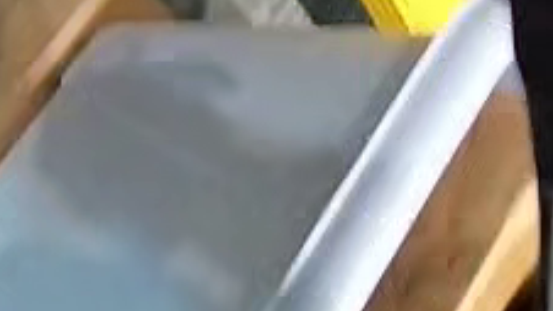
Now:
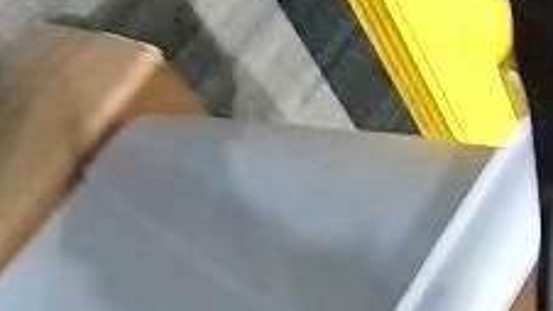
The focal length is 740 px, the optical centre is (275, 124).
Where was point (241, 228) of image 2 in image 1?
[207, 129]
